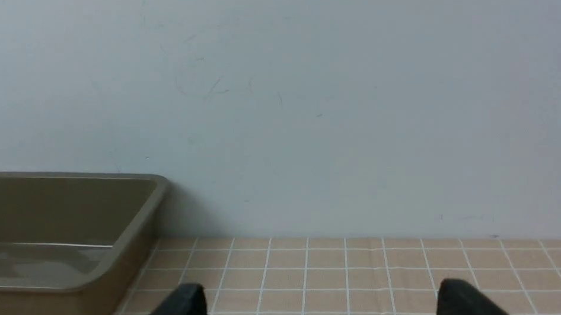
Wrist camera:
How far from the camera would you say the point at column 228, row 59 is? About 60.5 cm
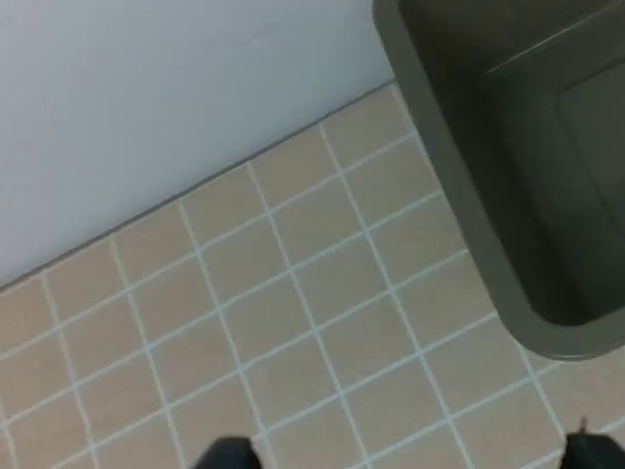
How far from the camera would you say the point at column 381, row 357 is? About 53.9 cm
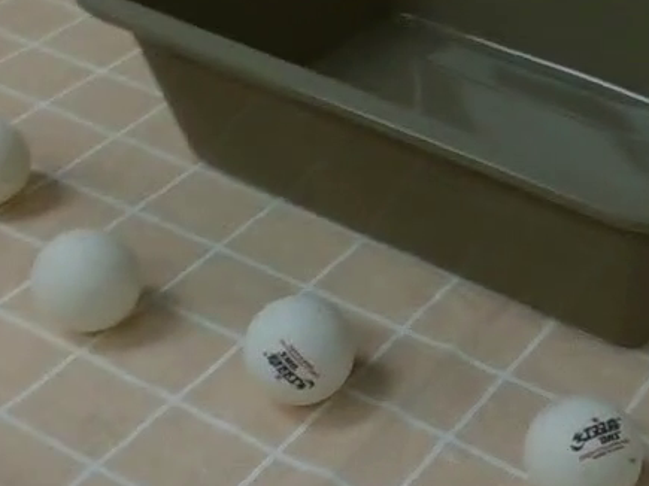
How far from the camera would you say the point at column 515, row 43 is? About 68.8 cm
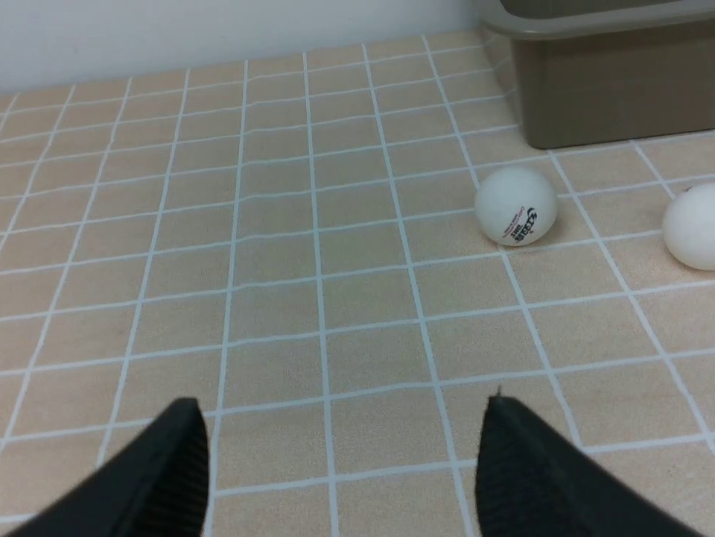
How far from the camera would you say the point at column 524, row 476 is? About 9.6 cm
